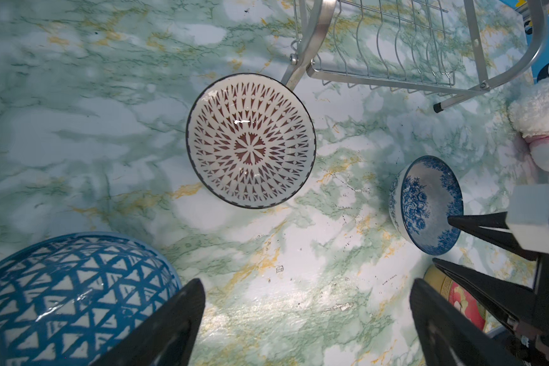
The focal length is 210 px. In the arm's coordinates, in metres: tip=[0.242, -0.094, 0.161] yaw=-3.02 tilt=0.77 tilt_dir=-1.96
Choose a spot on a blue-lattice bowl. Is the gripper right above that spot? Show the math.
Blue-lattice bowl: at (424, 191)
Spot straight below the gripper: (243, 244)
Gap right in the picture ≈ 0.270 m
Gap up in the picture ≈ 0.061 m
Picture right, in the arm's axes = (cos(yaw), sin(yaw)) = (cos(-3.02), sin(-3.02)) = (-0.993, -0.121)
Picture up, in the arm's axes = (-sin(yaw), cos(yaw)) = (0.121, -0.993)
Move = gap right × picture right + gap up × picture up = 0.270 × (-0.993, -0.121) + 0.061 × (0.121, -0.993) = (-0.261, -0.093) m
Target = tip + move = (0.242, -0.094) + (-0.261, -0.093) = (-0.019, -0.187) m
Distance to move = √((-0.261)² + (-0.093)²) = 0.277 m
Lined up (within 0.02 m)? 0.277 ≥ 0.02, so no
